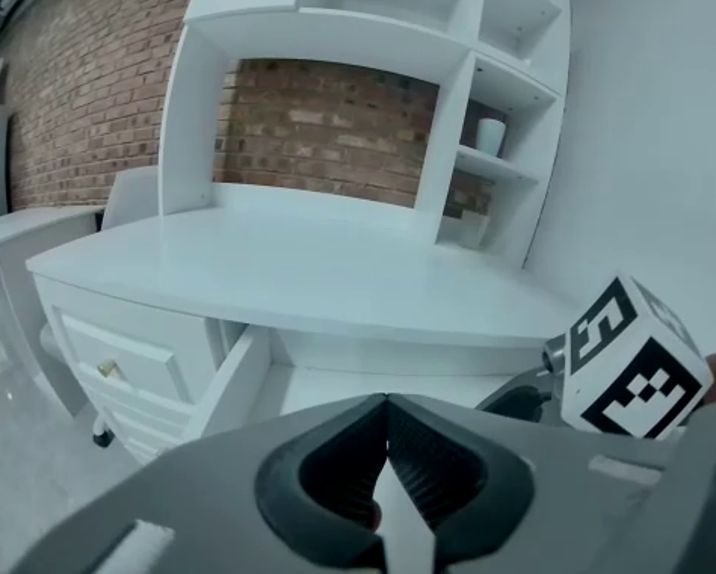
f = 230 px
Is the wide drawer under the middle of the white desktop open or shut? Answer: Open
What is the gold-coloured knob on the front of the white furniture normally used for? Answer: Pulling it open
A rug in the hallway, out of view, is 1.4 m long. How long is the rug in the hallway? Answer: 1.4 m
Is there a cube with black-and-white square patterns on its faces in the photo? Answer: Yes, there is a patterned cube on the right.
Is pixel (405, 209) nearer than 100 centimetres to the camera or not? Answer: yes
